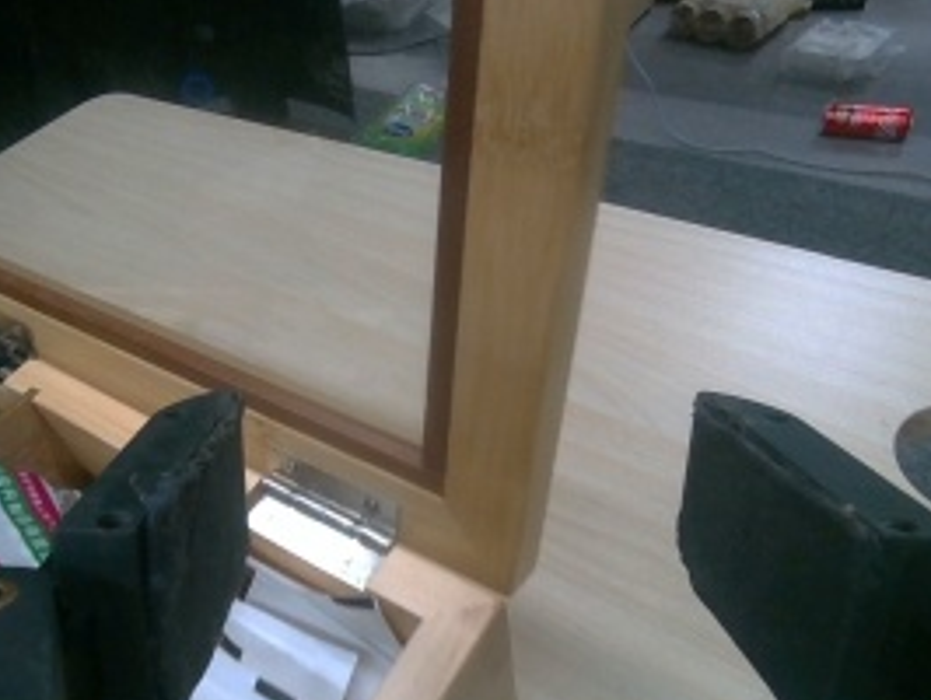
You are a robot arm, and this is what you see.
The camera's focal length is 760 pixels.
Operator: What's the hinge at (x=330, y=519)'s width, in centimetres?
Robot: 2.0 centimetres
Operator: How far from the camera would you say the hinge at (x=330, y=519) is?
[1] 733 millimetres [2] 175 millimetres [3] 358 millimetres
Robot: [2]
